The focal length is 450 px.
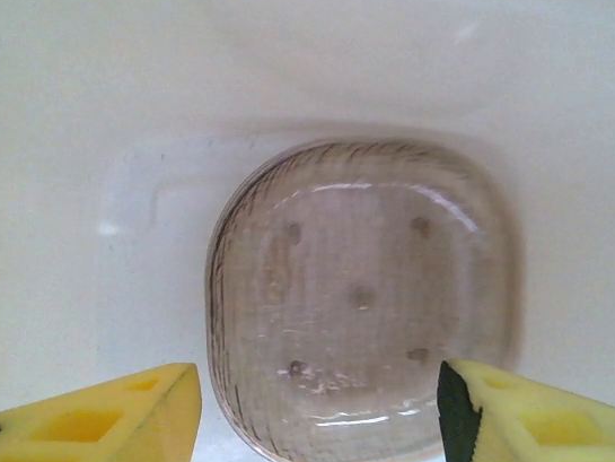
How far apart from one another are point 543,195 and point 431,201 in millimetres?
76

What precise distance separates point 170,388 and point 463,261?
16.7cm

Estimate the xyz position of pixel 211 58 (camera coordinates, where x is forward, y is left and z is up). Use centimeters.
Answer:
(19.3, 4.2, 7.6)

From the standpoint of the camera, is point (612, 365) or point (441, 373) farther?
point (612, 365)

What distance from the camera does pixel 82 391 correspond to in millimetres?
78

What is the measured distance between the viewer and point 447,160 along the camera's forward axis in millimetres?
204

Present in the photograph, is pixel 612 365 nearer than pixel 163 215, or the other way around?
pixel 163 215

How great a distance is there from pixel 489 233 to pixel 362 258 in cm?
6.6

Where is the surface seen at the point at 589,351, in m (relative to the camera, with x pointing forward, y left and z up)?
(0.254, -0.163, -0.070)

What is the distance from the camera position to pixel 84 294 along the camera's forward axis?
0.188 metres

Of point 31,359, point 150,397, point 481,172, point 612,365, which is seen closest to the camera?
point 150,397

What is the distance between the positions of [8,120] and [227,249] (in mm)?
102

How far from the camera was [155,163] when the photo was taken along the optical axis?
19.0 cm

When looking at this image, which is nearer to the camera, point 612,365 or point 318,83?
point 318,83

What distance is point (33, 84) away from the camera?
178mm

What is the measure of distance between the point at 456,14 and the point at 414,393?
0.619 ft

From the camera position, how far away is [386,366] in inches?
8.34

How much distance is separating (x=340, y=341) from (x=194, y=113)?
0.122 metres

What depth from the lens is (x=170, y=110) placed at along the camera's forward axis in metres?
0.190

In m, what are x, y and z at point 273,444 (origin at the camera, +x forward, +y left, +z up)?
(0.207, 0.016, -0.099)

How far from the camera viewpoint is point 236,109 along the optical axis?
0.645ft

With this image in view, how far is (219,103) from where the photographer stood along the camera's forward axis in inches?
7.67

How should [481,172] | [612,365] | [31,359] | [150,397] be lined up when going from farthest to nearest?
[612,365] → [481,172] → [31,359] → [150,397]
